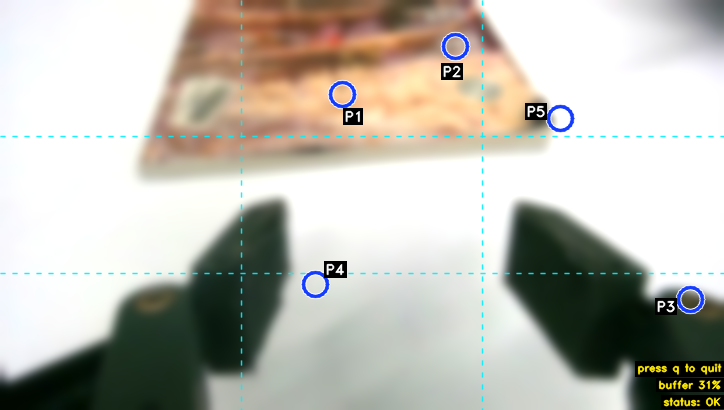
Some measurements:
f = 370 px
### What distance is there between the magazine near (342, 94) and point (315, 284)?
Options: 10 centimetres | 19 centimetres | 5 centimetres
10 centimetres

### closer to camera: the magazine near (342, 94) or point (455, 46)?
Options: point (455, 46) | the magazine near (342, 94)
the magazine near (342, 94)

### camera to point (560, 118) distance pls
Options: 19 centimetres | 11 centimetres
19 centimetres

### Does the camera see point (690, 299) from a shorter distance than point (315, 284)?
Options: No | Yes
Yes

